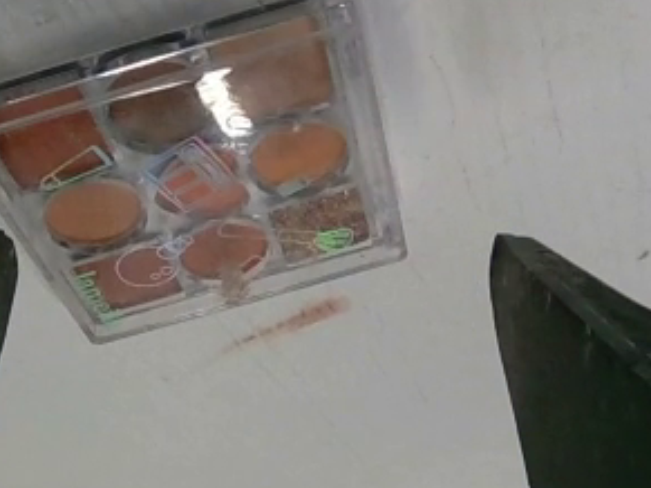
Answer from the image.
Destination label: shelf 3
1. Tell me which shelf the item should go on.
Shelf 3
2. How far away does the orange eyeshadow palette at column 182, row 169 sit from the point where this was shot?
15.7 cm
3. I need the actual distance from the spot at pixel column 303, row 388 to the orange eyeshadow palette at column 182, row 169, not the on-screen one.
10.1 cm
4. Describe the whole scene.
A clear-lidded makeup palette with orange and brown shades lies on a pale, scuffed surface. A reddish-brown smear is near it, and dark gripper fingers show at the left and right edges.
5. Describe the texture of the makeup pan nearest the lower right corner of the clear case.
Speckled and glittery
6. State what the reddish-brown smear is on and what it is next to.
The smear is on the pale surface, next to the eyeshadow palette.
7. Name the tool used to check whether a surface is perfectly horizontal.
A spirit level
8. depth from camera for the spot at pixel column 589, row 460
10.7 cm
